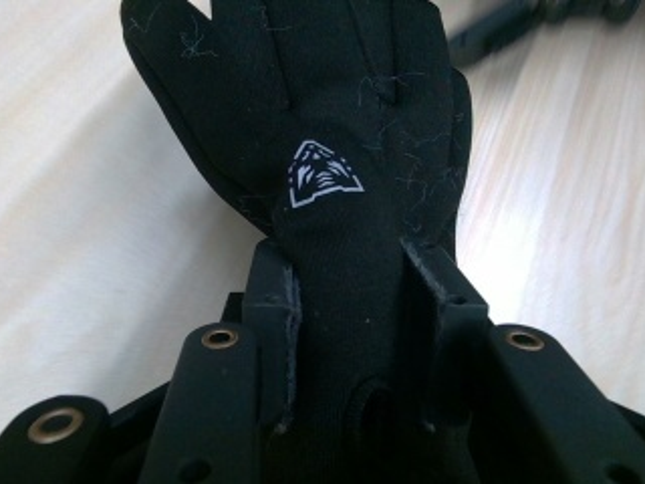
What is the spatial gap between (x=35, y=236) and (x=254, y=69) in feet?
0.350

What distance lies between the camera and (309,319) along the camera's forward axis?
0.085 meters

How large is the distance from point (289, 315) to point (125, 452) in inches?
1.29

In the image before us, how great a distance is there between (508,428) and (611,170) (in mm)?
204

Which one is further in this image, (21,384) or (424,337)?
(21,384)

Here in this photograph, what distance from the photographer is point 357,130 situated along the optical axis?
0.355 feet

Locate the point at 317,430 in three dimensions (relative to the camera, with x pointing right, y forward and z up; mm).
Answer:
(-1, 80, -34)

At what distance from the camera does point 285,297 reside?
80mm

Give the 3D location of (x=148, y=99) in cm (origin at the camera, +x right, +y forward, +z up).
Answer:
(-7.4, 18.3, 6.0)

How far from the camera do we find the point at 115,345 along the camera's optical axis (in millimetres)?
146

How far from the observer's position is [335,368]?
0.082 m

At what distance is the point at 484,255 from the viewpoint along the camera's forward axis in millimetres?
188

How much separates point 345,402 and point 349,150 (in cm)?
5.4

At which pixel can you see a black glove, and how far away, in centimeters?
(323,122), 10.6 centimeters

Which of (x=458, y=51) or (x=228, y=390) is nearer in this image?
(x=228, y=390)

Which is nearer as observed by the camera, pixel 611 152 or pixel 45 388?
pixel 45 388

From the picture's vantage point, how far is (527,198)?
0.666ft

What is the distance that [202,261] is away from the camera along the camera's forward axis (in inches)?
6.41
